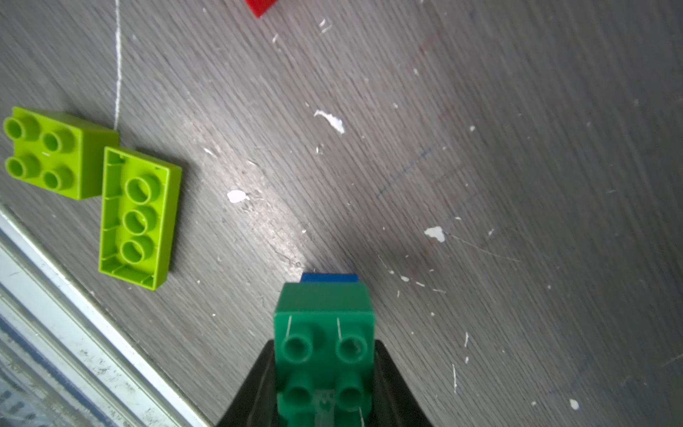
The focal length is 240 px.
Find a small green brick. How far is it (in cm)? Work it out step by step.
Pixel: (141, 190)
Edge pixels: (129, 282), (144, 154)
Apparent size = √((144 − 129)² + (282 − 154)²) = 129 px
Physical size ≈ 6.5 cm
Distance = focal length × physical size / apparent size = 240 × 6.5 / 129 = 12.1 cm
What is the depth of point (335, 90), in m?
0.110
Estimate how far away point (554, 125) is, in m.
0.108
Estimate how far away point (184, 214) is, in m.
0.131
